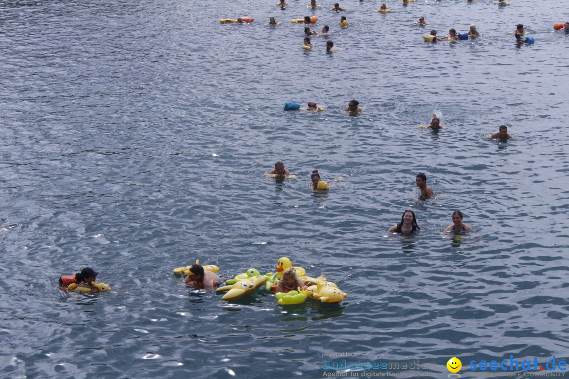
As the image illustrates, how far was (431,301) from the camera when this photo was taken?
15.6 m

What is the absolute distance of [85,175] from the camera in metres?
23.2

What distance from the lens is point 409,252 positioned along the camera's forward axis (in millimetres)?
17859

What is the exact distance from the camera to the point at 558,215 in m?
19.4

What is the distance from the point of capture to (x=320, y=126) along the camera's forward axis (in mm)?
27000

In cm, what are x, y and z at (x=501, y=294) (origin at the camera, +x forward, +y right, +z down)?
(1577, 530, 257)

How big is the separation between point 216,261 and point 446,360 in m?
7.05

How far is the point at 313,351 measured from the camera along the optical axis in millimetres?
14062

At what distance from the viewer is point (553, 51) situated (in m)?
36.6

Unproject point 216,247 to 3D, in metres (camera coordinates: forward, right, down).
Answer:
(18.56, -1.95, 1.66)

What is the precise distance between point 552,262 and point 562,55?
22.5 m

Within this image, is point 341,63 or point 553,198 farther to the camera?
point 341,63

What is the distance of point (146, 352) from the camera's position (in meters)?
14.4

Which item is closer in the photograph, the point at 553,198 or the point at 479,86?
the point at 553,198

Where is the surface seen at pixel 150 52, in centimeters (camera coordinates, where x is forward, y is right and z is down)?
(3844, -795, -817)

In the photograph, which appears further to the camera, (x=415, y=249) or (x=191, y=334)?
(x=415, y=249)

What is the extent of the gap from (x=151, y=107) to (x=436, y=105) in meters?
12.9

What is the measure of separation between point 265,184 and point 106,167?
613 centimetres

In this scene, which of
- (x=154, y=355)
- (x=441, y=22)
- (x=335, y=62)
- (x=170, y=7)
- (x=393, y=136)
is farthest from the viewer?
(x=170, y=7)

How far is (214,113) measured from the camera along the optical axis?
28.6 metres

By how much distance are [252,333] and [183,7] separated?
41.4 m

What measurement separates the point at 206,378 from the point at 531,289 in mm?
8243

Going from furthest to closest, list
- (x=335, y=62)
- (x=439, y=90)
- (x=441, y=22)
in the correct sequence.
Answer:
(x=441, y=22) → (x=335, y=62) → (x=439, y=90)
